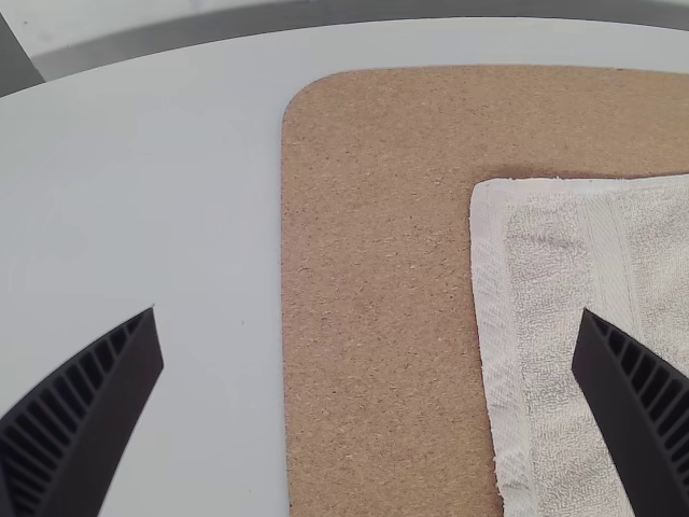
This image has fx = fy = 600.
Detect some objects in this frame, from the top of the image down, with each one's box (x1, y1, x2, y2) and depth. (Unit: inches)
- brown cork mat: [282, 67, 689, 517]; 10.5 in
- white towel: [470, 176, 689, 517]; 11.5 in

